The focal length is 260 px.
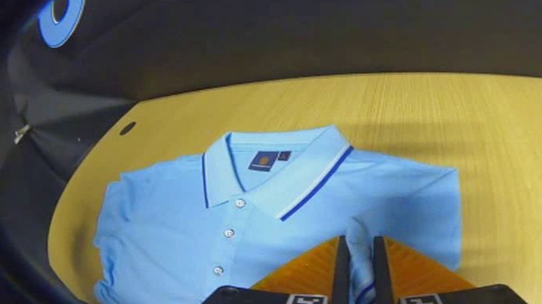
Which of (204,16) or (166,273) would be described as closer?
(166,273)

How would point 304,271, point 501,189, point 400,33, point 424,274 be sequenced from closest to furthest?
1. point 424,274
2. point 304,271
3. point 501,189
4. point 400,33

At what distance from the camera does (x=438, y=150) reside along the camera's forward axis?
0.215 metres

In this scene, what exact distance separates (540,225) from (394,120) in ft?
0.700

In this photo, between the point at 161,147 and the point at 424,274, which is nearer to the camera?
the point at 424,274

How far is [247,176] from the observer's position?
281 mm

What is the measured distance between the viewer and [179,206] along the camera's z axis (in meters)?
0.291

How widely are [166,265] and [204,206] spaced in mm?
93

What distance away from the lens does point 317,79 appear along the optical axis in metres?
0.401

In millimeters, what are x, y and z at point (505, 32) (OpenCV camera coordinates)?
(287, -185, 184)

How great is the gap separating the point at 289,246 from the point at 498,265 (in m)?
0.174

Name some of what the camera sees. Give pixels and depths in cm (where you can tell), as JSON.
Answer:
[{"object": "sleeve", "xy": [359, 237]}, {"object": "shirt", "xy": [185, 230], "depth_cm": 26.2}]

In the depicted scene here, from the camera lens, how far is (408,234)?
0.167 m

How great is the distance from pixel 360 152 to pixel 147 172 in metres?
0.320

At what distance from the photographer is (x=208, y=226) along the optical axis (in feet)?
0.832

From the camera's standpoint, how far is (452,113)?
239mm

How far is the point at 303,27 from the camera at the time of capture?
0.314 m

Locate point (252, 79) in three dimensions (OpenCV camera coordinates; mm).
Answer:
(-40, -151, 457)
